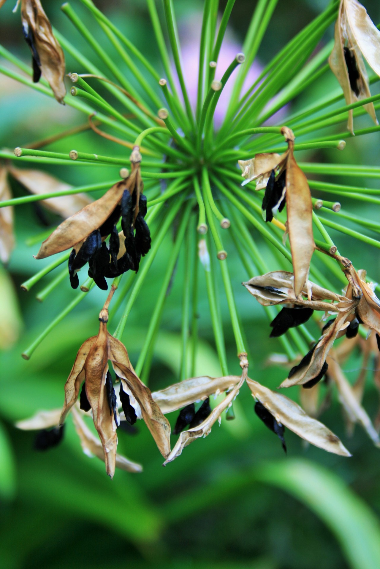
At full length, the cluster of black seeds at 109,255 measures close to 2 cm.
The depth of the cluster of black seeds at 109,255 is 10 cm.
